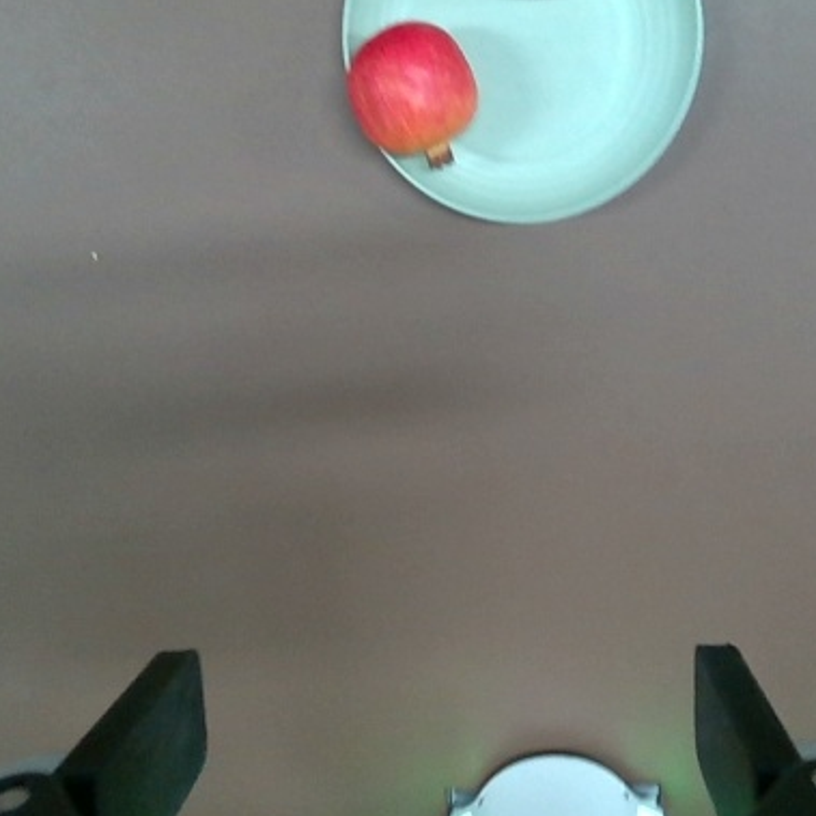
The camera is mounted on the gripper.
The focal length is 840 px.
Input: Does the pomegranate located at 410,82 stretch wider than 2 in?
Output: Yes.
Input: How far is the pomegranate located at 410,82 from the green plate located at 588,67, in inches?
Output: Estimated: 4.9 in.
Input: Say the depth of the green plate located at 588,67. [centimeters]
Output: That's 53.5 cm.
